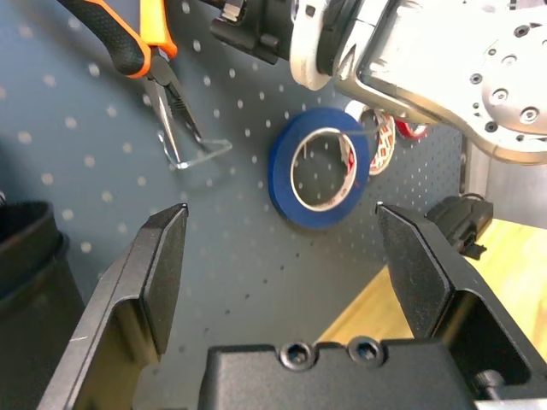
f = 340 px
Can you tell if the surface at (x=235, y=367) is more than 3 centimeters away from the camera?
yep
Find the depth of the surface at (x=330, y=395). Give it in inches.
Its depth is about 2.1 inches.
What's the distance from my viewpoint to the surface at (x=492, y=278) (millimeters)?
Around 450 millimeters.
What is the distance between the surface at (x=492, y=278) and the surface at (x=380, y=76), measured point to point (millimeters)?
That's roughly 410 millimeters.
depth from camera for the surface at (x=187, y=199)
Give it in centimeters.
It's 24.7 centimeters away.
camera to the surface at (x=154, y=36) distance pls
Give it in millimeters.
I'd estimate 185 millimeters.
